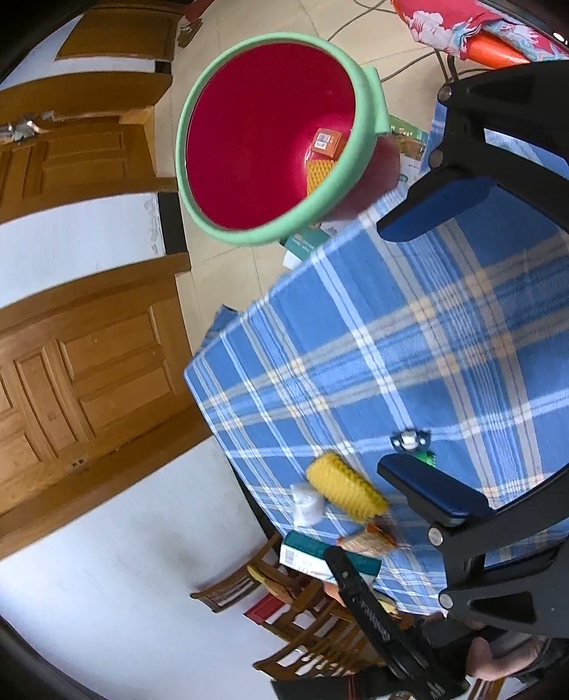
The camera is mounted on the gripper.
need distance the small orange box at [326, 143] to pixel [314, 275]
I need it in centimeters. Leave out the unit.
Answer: 30.0
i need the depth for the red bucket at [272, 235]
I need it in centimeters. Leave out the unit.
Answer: 21.5
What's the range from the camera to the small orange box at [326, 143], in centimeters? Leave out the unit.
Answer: 32.4
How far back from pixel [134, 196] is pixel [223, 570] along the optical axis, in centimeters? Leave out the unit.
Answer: 41.5
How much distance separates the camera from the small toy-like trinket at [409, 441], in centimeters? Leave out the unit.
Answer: 17.1
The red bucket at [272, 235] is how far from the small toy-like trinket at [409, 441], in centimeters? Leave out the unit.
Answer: 19.6
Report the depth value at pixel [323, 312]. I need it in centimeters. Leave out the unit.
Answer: 19.1
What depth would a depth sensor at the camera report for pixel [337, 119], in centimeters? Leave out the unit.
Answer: 31.3
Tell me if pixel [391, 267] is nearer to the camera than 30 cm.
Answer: Yes
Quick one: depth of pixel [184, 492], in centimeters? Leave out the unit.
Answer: 121.6
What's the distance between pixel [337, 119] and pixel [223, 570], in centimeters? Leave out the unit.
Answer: 227.3
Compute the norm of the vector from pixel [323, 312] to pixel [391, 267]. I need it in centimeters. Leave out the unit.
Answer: 6.1
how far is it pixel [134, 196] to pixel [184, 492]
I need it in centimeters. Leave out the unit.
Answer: 154.5
